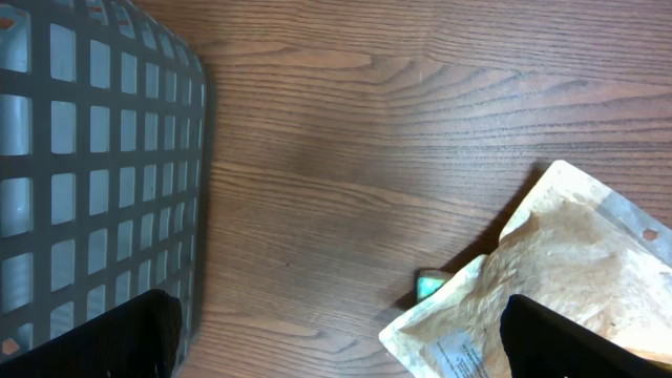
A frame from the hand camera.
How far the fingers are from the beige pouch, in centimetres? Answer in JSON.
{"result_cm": 22.2}
